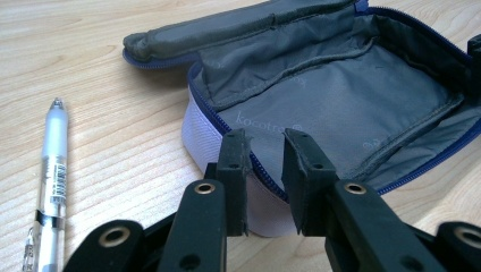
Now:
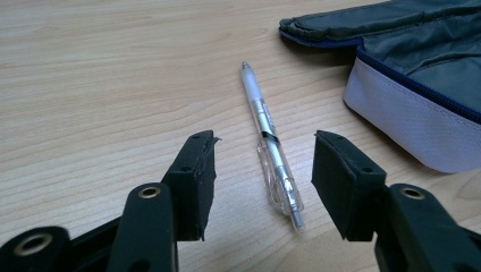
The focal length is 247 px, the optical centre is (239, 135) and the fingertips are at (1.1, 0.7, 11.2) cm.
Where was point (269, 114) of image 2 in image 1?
[56, 179]
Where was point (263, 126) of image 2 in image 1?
[44, 198]
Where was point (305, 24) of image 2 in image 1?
[153, 38]
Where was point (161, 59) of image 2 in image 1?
out of view
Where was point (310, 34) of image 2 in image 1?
[137, 53]
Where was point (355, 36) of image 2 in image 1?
[187, 51]
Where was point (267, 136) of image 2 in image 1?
[40, 218]
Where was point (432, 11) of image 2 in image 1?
[285, 12]
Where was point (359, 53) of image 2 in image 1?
[187, 76]
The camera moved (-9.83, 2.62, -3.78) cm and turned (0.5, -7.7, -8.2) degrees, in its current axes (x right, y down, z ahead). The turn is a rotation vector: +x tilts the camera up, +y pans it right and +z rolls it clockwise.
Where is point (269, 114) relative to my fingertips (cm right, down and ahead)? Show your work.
Match in image 1: (56, 179)
Lens distortion: small
With the camera's turn undone = (56, 179) rotated by (-0.5, 7.7, 8.2) degrees = (99, 155)
Parallax in x = 99 - 269 = -170 px
Pixels from centre = 99 - 239 = -140 px
Depth = (focal length * move right - pixels from centre * move ahead) / parallax = (247 * (-9.83) - (-140) * (-3.78)) / (-170) = (-2428.01 - 529.2) / (-170) = -2957.21 / (-170) = 17.4 cm
Right of the camera = (x - centre x) * depth / focal length = (269 - 239) * 17.4 / 247 = 2.1 cm
Down from the camera = (y - centre y) * depth / focal length = (114 - 135) * 17.4 / 247 = -1.5 cm
Offset = (right, down, depth) - fingertips = (2.1, -1.5, 17.4) - (1.1, 0.7, 11.2) = (1.0, -2.2, 6.2) cm
Between the fingers? no
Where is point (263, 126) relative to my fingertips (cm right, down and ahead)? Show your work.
Match in image 1: (44, 198)
Lens distortion: small
With the camera's turn undone = (44, 198) rotated by (-0.5, 7.7, 8.2) degrees = (86, 171)
Parallax in x = 86 - 263 = -177 px
Pixels from centre = 86 - 239 = -153 px
Depth = (focal length * move right - pixels from centre * move ahead) / parallax = (247 * (-9.83) - (-153) * (-3.78)) / (-177) = (-2428.01 - 578.34) / (-177) = -3006.35 / (-177) = 17.0 cm
Right of the camera = (x - centre x) * depth / focal length = (263 - 239) * 17.0 / 247 = 1.7 cm
Down from the camera = (y - centre y) * depth / focal length = (126 - 135) * 17.0 / 247 = -0.6 cm
Offset = (right, down, depth) - fingertips = (1.7, -0.6, 17.0) - (1.1, 0.7, 11.2) = (0.6, -1.3, 5.8) cm
Between the fingers? no
